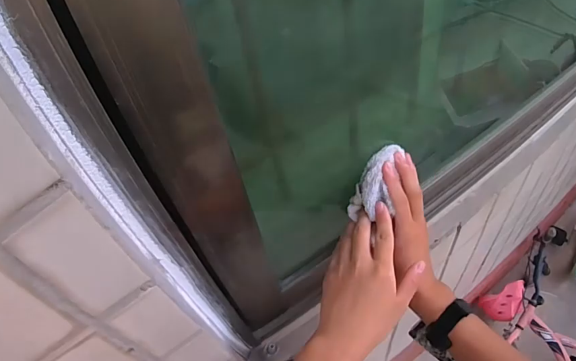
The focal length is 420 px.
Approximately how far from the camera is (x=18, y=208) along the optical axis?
0.170 meters

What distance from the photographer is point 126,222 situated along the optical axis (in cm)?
26.2

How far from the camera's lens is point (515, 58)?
6.080ft

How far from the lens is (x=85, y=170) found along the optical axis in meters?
0.218

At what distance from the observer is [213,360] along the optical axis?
1.328 ft

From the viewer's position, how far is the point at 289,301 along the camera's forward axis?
0.536 m

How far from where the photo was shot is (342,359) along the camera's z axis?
0.362m

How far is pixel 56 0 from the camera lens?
0.519ft
